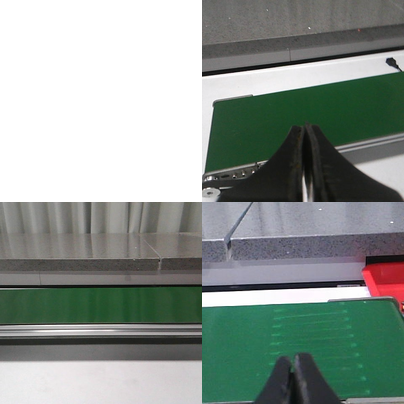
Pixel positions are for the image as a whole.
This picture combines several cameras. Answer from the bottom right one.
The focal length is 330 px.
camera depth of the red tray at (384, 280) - 56.2 cm
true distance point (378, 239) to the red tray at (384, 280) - 7.7 cm
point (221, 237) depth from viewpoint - 52.4 cm
